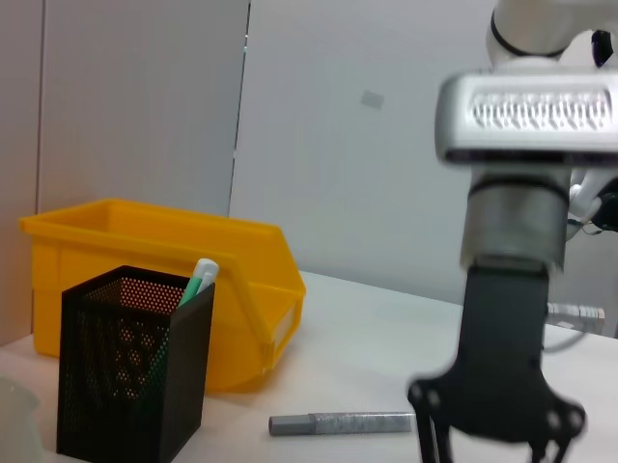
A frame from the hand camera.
Query: Need to know if the green-and-white stick at <200, 280> is further from the camera than pixel <124, 60>. (Y/N)
Result: N
Query: How far away from the viewer does pixel <425, 356> sit in centimetres?
Result: Looks like 62 cm.
Query: What's the distance from my viewpoint to the grey art knife at <339, 422> in centimetres?
Result: Roughly 45 cm.
Query: From this vantage point, how far off is pixel <129, 22> in centimetres?
Result: Depth: 61 cm.
Query: What depth would a depth sensor at the camera report for the yellow trash can at <145, 251> in centimetres?
Result: 46 cm from the camera.
Query: Pixel <457, 266> or pixel <424, 321>, which one's closer?
Result: Looks like pixel <424, 321>.
Query: what is distance of pixel <194, 335> to the camera
I need it in centimetres.
Result: Looks like 39 cm.
